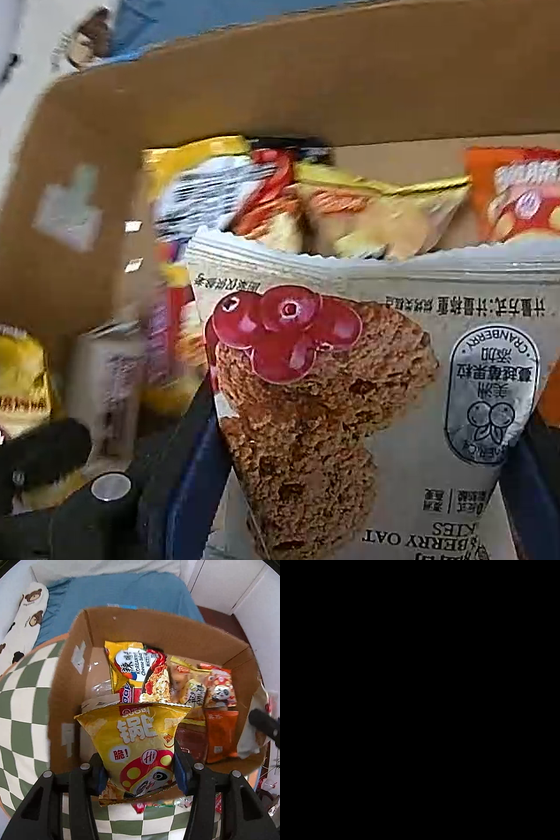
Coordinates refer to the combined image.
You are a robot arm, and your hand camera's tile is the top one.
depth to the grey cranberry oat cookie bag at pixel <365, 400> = 98 mm.
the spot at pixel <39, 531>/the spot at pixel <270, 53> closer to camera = The spot at pixel <39, 531>.
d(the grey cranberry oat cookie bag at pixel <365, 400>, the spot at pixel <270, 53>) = 211 mm.
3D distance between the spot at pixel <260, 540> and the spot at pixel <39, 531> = 51 mm.
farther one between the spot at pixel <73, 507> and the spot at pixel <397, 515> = The spot at pixel <397, 515>.
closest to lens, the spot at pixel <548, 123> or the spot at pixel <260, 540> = The spot at pixel <260, 540>.
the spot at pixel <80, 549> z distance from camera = 67 mm.
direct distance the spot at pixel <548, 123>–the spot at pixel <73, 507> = 280 mm.
